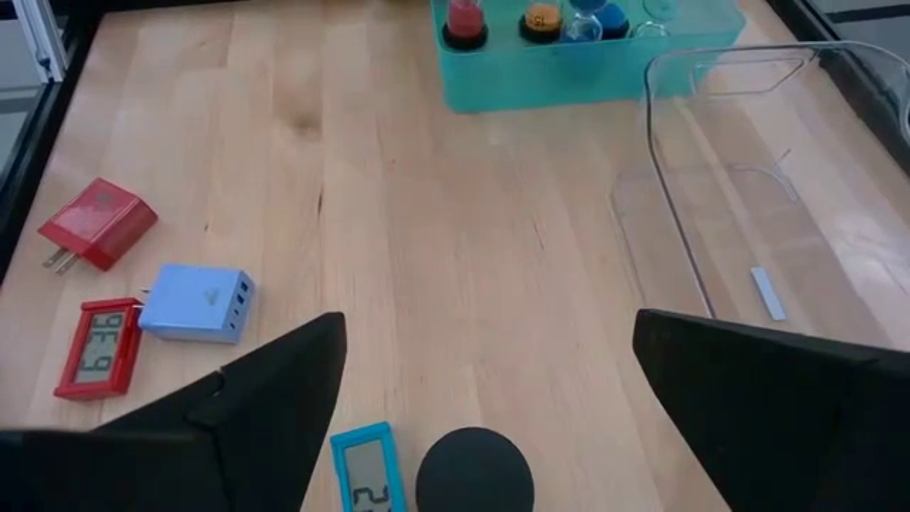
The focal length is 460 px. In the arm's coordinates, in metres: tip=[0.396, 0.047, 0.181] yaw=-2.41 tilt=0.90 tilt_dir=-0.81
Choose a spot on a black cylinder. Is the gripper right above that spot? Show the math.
Black cylinder: at (475, 471)
Going straight down, the gripper lands at: (480, 452)
Error right in the image ≈ -0.005 m
Error up in the image ≈ -0.020 m
Image right, in the arm's axes = (cos(yaw), sin(yaw)) = (cos(-2.41), sin(-2.41)) = (-0.744, -0.668)
Image up, in the arm's axes = (-sin(yaw), cos(yaw)) = (0.668, -0.744)
Move = error right * image right + error up * image up = -0.005 * (-0.744, -0.668) + (-0.020) * (0.668, -0.744) = (-0.010, 0.018) m
Goal = tip + move = (0.396, 0.047) + (-0.010, 0.018) = (0.386, 0.065) m
Distance to move = sqrt((-0.010)^2 + 0.018^2) = 0.021 m
Lined up (within 0.02 m)? 0.021 >= 0.02, so no
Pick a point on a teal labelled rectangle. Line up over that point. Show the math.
Teal labelled rectangle: at (366, 481)
Going straight down, the gripper lands at: (480, 452)
Error right in the image ≈ -0.065 m
Error up in the image ≈ -0.017 m
Image right, in the arm's axes = (cos(yaw), sin(yaw)) = (cos(-2.41), sin(-2.41)) = (-0.744, -0.668)
Image up, in the arm's axes = (-sin(yaw), cos(yaw)) = (0.668, -0.744)
Move = error right * image right + error up * image up = -0.065 * (-0.744, -0.668) + (-0.017) * (0.668, -0.744) = (0.037, 0.056) m
Goal = tip + move = (0.396, 0.047) + (0.037, 0.056) = (0.433, 0.103) m
Distance to move = sqrt(0.037^2 + 0.056^2) = 0.067 m
Lined up before moving (within 0.02 m)? 0.067 >= 0.02, so no
